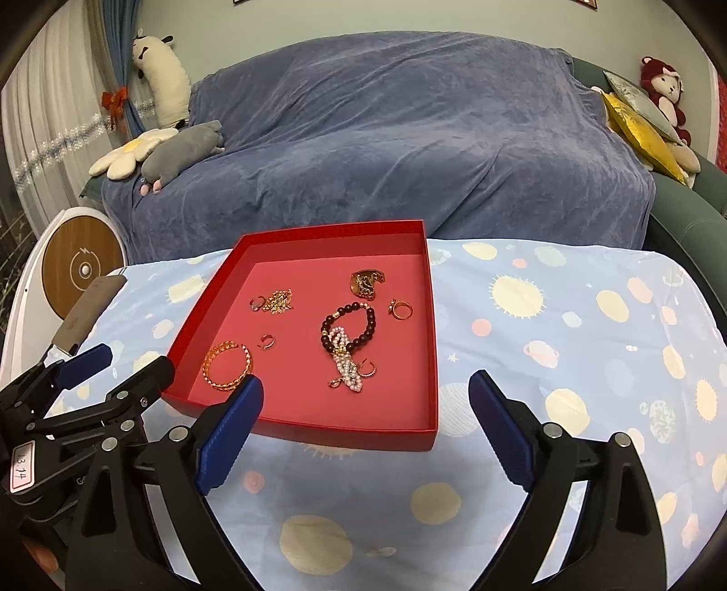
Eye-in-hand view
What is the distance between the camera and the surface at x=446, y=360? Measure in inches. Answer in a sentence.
Along the camera's viewing axis, the surface at x=446, y=360 is 9.3 inches out.
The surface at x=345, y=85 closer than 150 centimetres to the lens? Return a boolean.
True
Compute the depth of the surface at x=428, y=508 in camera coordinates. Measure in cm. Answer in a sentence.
Looking through the camera, the surface at x=428, y=508 is about 14.9 centimetres away.
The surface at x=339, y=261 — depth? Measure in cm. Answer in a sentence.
The depth of the surface at x=339, y=261 is 35.6 centimetres.
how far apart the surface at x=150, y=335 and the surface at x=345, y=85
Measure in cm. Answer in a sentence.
The Euclidean distance from the surface at x=150, y=335 to the surface at x=345, y=85 measures 110.5 centimetres.
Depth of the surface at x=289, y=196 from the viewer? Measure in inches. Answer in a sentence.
The surface at x=289, y=196 has a depth from the camera of 30.3 inches.
